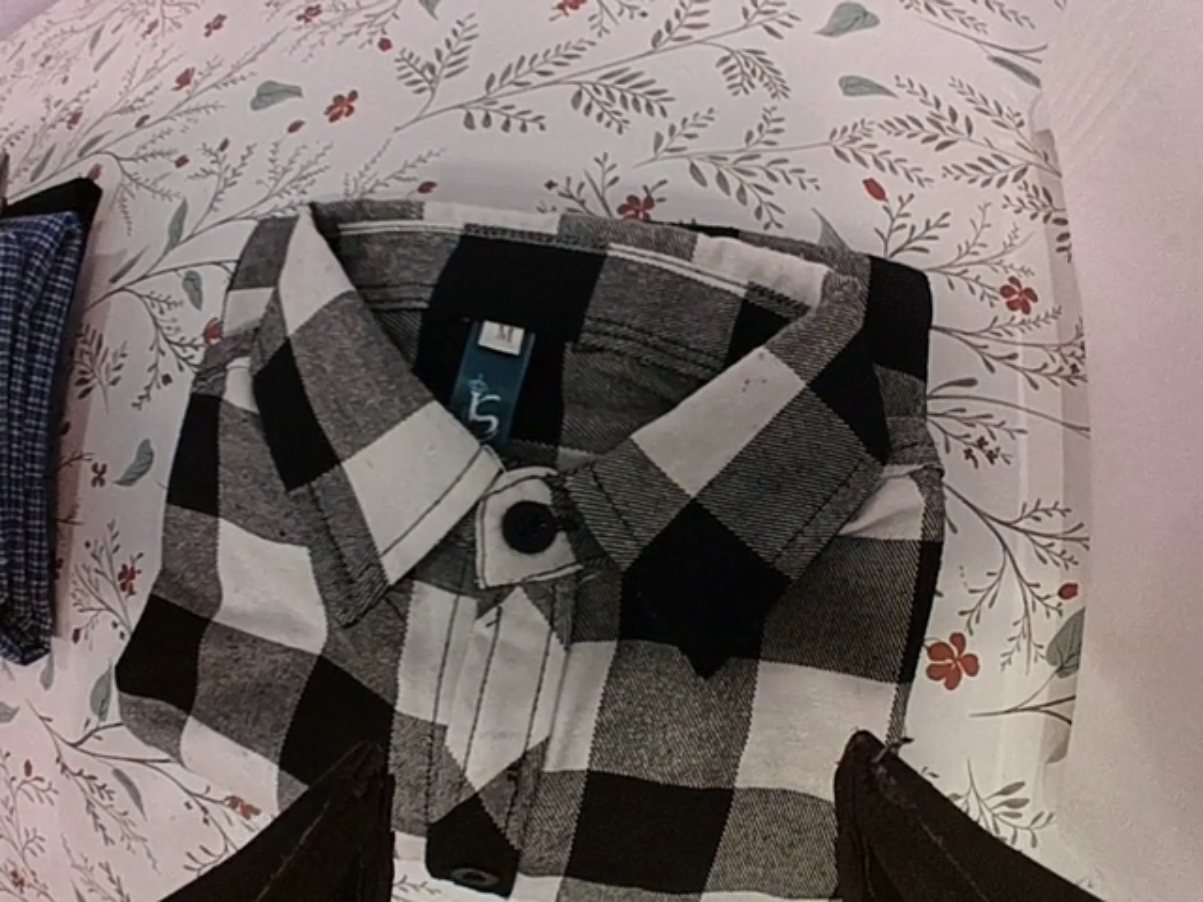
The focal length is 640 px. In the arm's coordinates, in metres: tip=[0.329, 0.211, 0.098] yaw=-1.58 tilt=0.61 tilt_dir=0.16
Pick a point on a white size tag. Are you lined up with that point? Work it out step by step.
White size tag: at (499, 337)
Going straight down, the gripper lands at: (639, 695)
Gap right in the image ≈ -0.031 m
Gap up in the image ≈ 0.089 m
Image right, in the arm's axes = (cos(yaw), sin(yaw)) = (cos(-1.58), sin(-1.58)) = (-0.009, -1.000)
Image up, in the arm's axes = (-sin(yaw), cos(yaw)) = (1.000, -0.009)
Move = gap right × image right + gap up × image up = -0.031 × (-0.009, -1.000) + 0.089 × (1.000, -0.009) = (0.089, 0.030) m
New position = tip + move = (0.329, 0.211) + (0.089, 0.030) = (0.418, 0.241) m
Length of the move = √(0.089² + 0.030²) = 0.094 m
Lined up (within 0.02 m)? 0.094 ≥ 0.02, so no
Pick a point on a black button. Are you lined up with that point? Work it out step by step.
Black button: at (529, 525)
Going straight down, the gripper lands at: (639, 695)
Gap right in the image ≈ -0.023 m
Gap up in the image ≈ 0.043 m
Image right, in the arm's axes = (cos(yaw), sin(yaw)) = (cos(-1.58), sin(-1.58)) = (-0.009, -1.000)
Image up, in the arm's axes = (-sin(yaw), cos(yaw)) = (1.000, -0.009)
Move = gap right × image right + gap up × image up = -0.023 × (-0.009, -1.000) + 0.043 × (1.000, -0.009) = (0.043, 0.023) m
New position = tip + move = (0.329, 0.211) + (0.043, 0.023) = (0.372, 0.234) m
Length of the move = √(0.043² + 0.023²) = 0.049 m
Lined up (within 0.02 m)? 0.049 ≥ 0.02, so no
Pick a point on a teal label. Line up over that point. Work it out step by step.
Teal label: at (491, 376)
Going straight down, the gripper lands at: (639, 695)
Gap right in the image ≈ -0.032 m
Gap up in the image ≈ 0.078 m
Image right, in the arm's axes = (cos(yaw), sin(yaw)) = (cos(-1.58), sin(-1.58)) = (-0.009, -1.000)
Image up, in the arm's axes = (-sin(yaw), cos(yaw)) = (1.000, -0.009)
Move = gap right × image right + gap up × image up = -0.032 × (-0.009, -1.000) + 0.078 × (1.000, -0.009) = (0.078, 0.031) m
New position = tip + move = (0.329, 0.211) + (0.078, 0.031) = (0.407, 0.242) m
Length of the move = √(0.078² + 0.031²) = 0.084 m
Lined up before moving (within 0.02 m)? 0.084 ≥ 0.02, so no
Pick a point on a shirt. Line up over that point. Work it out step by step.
Shirt: at (615, 630)
Going straight down, the gripper lands at: (639, 695)
Gap right in the image ≈ -0.005 m
Gap up in the image ≈ 0.016 m
Image right, in the arm's axes = (cos(yaw), sin(yaw)) = (cos(-1.58), sin(-1.58)) = (-0.009, -1.000)
Image up, in the arm's axes = (-sin(yaw), cos(yaw)) = (1.000, -0.009)
Move = gap right × image right + gap up × image up = -0.005 × (-0.009, -1.000) + 0.016 × (1.000, -0.009) = (0.016, 0.005) m
New position = tip + move = (0.329, 0.211) + (0.016, 0.005) = (0.345, 0.216) m
Length of the move = √(0.016² + 0.005²) = 0.017 m
Lined up before moving (within 0.02 m)? 0.017 < 0.02, so yes
